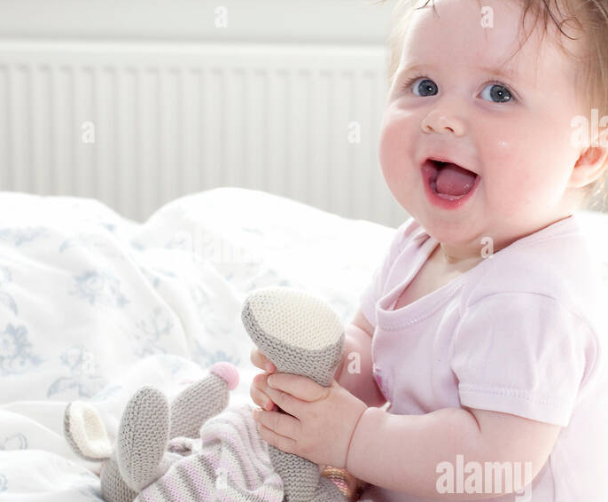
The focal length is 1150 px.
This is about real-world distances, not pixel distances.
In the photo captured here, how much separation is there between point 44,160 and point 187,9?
1.43 feet

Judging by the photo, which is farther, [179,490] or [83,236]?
[83,236]

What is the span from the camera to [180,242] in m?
1.50

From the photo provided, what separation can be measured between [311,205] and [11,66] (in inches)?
27.5

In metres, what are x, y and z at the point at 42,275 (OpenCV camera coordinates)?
(-0.30, 0.03, 1.31)

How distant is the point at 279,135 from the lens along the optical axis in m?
2.43

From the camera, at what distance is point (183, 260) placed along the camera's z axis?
1.44m

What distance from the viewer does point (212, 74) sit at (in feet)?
7.85

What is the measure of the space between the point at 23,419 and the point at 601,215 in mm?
912

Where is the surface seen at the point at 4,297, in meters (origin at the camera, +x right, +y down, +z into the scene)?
(-0.33, 0.05, 1.25)

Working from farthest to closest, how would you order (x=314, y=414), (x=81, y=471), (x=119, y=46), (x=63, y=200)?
(x=119, y=46) → (x=63, y=200) → (x=81, y=471) → (x=314, y=414)

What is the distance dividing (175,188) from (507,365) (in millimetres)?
1730

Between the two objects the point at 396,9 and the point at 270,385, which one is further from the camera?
the point at 396,9

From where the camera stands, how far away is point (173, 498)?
811 millimetres

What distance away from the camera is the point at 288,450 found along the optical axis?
0.81 m

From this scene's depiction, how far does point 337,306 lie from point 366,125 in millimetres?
1148

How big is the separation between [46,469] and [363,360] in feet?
0.92

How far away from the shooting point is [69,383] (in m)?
1.16

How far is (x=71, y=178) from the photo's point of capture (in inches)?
95.7

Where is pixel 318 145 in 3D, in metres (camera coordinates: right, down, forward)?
(0.03, -0.22, 2.44)

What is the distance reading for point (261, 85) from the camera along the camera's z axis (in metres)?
2.41

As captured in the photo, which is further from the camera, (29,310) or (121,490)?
(29,310)

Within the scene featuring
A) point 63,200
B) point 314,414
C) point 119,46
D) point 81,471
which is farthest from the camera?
point 119,46
